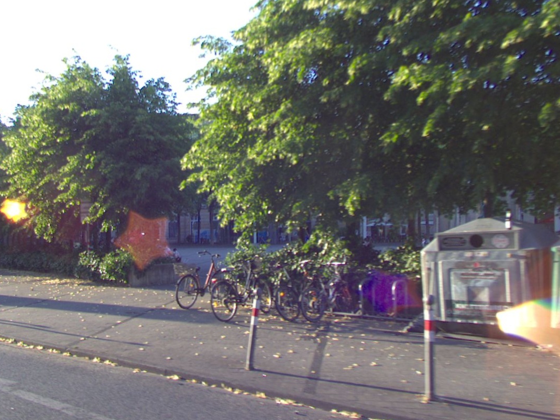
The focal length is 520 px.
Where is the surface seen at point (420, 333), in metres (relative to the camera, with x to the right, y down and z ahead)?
(1.99, 1.75, 7.89)

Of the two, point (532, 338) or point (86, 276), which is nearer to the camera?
point (532, 338)

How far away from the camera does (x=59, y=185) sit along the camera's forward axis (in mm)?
17954

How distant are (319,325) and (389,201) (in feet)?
8.17

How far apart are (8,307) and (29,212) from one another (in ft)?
31.1

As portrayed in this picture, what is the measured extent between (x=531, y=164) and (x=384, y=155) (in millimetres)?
2245

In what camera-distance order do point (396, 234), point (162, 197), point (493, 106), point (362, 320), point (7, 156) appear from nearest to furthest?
1. point (493, 106)
2. point (362, 320)
3. point (396, 234)
4. point (162, 197)
5. point (7, 156)

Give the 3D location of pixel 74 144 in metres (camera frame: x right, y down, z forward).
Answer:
(-7.06, -2.21, 17.28)

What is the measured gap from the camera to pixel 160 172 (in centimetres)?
1621

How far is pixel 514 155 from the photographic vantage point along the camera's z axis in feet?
31.4

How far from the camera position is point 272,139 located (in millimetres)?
10301

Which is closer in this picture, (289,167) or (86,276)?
(289,167)

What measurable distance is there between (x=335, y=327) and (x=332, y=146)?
3779 mm

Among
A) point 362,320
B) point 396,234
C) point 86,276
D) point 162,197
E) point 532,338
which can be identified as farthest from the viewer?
point 86,276

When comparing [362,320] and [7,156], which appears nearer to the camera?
[362,320]

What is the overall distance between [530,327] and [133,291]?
33.1 feet

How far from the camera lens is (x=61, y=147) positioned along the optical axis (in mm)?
17256

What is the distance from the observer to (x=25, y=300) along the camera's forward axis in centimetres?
1274

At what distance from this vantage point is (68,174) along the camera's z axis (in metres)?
16.3

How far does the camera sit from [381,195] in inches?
373

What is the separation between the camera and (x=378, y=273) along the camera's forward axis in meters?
9.74

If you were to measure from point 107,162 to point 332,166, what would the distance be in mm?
8265

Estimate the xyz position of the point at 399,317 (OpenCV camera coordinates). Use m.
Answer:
(1.95, 1.74, 8.99)
